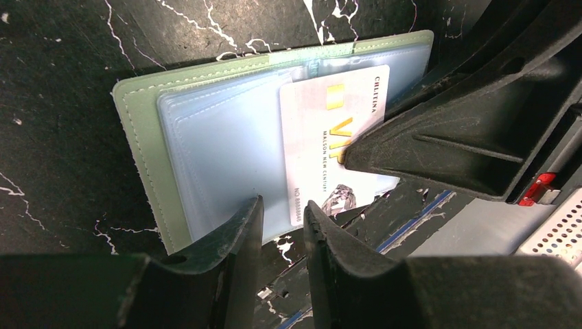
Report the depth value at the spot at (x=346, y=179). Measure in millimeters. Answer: 171 millimeters.
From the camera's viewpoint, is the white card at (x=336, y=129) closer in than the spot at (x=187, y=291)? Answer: No.
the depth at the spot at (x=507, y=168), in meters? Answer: 0.141 meters.
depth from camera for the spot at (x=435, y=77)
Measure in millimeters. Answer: 147 millimeters.
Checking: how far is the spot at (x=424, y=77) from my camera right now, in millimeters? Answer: 153 millimeters.
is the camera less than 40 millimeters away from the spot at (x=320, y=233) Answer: No.
